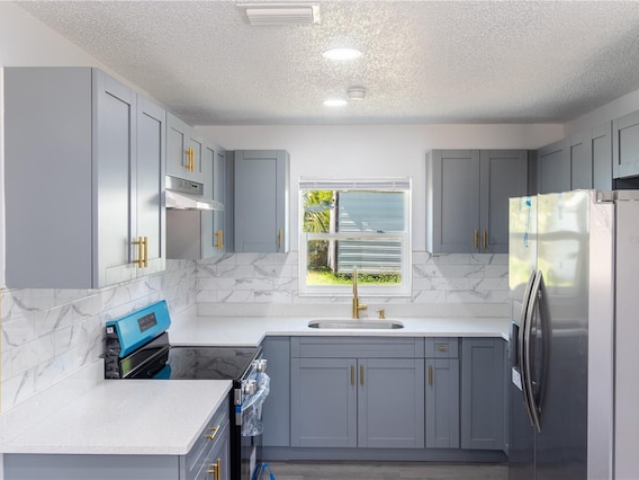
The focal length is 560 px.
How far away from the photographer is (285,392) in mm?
3854

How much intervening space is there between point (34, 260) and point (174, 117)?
1.18 metres

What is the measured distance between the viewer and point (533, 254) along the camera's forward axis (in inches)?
105

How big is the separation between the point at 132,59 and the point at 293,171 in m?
1.93

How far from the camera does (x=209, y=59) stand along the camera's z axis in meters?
2.68

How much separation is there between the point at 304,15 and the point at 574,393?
180cm

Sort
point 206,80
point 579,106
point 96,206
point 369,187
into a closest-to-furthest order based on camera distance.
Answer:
point 96,206 → point 206,80 → point 579,106 → point 369,187

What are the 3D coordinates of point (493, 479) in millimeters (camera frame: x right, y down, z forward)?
(1119, 1540, 3632)

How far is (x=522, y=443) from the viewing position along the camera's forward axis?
287 cm

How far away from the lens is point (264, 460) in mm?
3910

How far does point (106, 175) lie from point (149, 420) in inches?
37.0

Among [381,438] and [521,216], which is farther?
[381,438]

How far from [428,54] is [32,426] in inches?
89.4

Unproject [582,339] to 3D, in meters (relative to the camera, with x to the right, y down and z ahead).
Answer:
(1.02, 0.39, 2.19)

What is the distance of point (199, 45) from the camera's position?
248 centimetres

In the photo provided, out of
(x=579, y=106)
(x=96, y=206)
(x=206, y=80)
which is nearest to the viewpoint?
(x=96, y=206)

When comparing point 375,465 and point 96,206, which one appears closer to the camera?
point 96,206

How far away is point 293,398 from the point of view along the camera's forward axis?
3.86 metres

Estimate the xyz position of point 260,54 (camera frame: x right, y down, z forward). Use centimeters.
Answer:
(-27, -86, 260)

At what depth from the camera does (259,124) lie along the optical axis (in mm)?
4430

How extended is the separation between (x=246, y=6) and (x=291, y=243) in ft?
8.58

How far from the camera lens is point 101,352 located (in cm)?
273

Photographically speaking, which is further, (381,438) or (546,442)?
(381,438)
